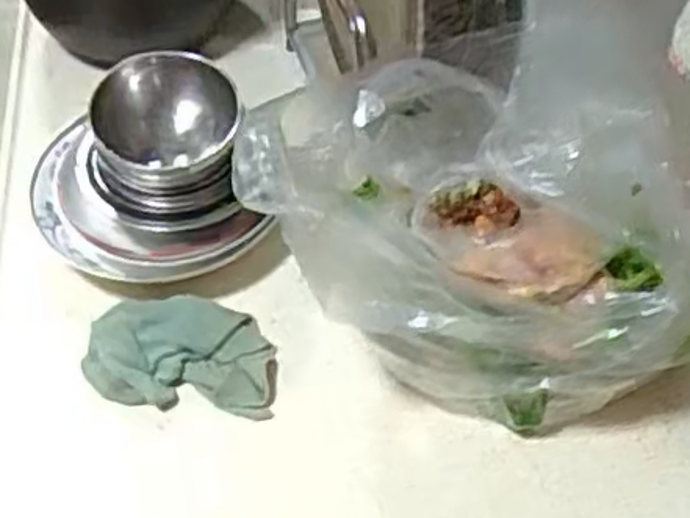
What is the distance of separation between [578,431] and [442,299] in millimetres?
161

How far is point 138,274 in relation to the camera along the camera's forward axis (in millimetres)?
717

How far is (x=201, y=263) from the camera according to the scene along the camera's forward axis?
71.2 cm

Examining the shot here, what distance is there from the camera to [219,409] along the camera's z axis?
67.2 centimetres

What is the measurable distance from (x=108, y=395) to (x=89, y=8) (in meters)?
0.387

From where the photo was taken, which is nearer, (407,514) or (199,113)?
(407,514)

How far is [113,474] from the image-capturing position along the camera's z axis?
2.116ft

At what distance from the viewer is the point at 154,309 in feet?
2.302

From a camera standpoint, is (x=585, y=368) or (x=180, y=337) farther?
(x=180, y=337)

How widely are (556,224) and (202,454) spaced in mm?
293

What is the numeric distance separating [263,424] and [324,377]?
6.1cm

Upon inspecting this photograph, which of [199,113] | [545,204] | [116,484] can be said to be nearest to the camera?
[545,204]

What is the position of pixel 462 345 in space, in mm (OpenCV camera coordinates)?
(78, 59, 620)

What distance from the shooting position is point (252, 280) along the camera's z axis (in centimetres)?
74.5

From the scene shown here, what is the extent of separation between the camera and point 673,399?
27.35 inches

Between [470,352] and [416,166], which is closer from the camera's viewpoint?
[470,352]

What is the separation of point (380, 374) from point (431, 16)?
10.27 inches

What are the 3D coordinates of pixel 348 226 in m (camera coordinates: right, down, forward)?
(0.001, -0.020, 0.586)

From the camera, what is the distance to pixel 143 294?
717 millimetres

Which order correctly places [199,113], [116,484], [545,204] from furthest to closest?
[199,113] → [116,484] → [545,204]

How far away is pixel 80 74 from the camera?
38.33 inches

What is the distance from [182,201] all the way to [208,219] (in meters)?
0.024

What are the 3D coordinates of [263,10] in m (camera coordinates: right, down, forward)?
(-0.087, -0.260, 0.990)
